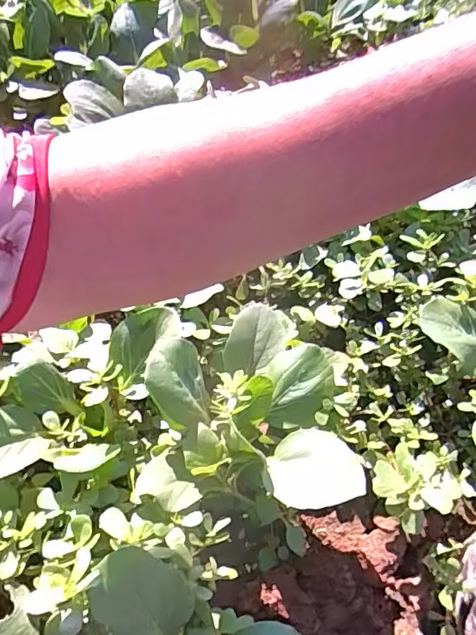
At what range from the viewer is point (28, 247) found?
20.2 centimetres

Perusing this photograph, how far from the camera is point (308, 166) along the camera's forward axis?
0.187m

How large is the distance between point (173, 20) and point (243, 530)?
1.932 feet

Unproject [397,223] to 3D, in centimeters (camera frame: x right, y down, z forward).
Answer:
(16.4, -9.7, 51.9)

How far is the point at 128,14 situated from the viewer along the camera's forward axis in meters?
0.605

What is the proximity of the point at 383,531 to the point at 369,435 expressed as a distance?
0.269 feet

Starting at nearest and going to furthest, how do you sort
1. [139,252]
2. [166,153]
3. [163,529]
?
[166,153], [139,252], [163,529]

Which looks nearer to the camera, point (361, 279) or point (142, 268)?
point (142, 268)

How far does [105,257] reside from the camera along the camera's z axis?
21.7 cm

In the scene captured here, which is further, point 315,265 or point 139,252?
point 315,265

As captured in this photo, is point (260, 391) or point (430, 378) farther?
point (430, 378)

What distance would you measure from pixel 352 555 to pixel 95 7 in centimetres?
66.3

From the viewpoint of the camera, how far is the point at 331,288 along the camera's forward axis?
1.662ft

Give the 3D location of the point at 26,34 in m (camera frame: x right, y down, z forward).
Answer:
(-0.250, -0.335, 0.597)

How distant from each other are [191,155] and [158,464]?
26.5 cm

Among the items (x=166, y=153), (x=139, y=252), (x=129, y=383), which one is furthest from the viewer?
(x=129, y=383)

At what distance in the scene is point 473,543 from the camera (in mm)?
422

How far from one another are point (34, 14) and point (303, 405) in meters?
0.553

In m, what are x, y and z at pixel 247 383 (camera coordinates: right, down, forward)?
(0.008, 0.055, 0.422)

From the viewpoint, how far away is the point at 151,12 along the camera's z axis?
658 mm

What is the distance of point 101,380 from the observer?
39.4cm

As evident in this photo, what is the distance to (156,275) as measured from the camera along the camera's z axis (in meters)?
0.226

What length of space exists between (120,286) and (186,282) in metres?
0.030
